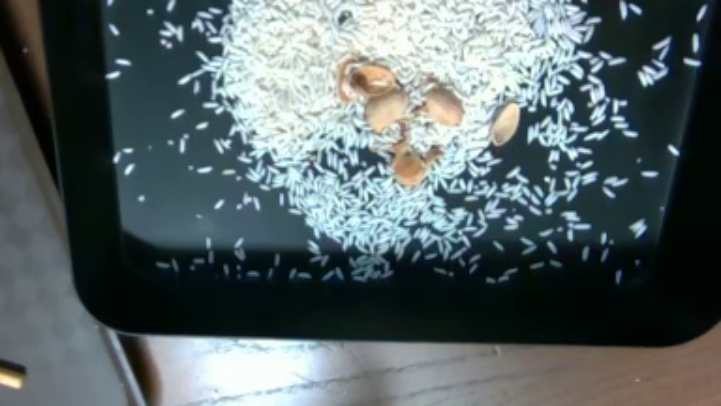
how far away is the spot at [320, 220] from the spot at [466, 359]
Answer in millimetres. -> Looks like 104 mm.
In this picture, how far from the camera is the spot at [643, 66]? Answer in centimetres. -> I'd say 27.3 cm.
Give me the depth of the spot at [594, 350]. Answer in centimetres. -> 31.5 cm, roughly.
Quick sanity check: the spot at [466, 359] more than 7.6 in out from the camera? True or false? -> true
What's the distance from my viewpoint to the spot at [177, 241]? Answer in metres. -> I'd estimate 0.280 m.
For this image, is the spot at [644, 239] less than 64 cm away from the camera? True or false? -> true
